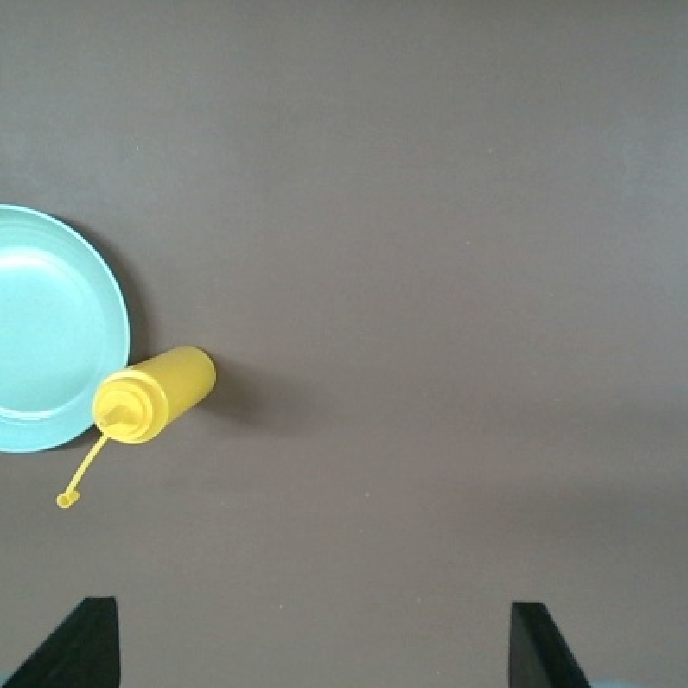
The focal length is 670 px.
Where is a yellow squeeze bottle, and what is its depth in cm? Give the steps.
Position in the image: (142, 396)
Opposite edges: (99, 388), (143, 442)
Span in pixels = √((143 - 99)² + (442 - 388)²) = 70 px
Physical span ≈ 4.3 cm
Depth = focal length · physical span / span in pixels = 670 · 4.3 / 70 = 41.2 cm
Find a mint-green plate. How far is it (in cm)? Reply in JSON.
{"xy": [4, 317], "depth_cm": 54.9}
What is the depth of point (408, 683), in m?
0.598
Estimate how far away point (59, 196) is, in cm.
53.8
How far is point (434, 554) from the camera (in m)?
0.577
